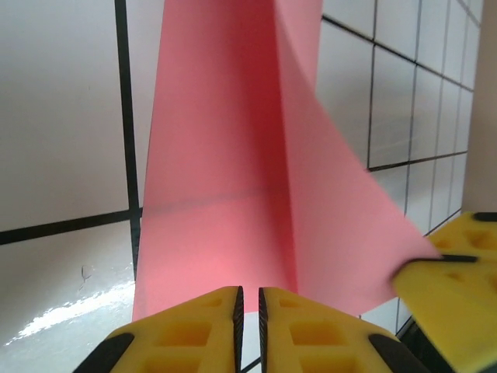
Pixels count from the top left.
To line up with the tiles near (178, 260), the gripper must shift left.
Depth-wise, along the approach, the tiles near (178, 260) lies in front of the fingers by 0.035 m.
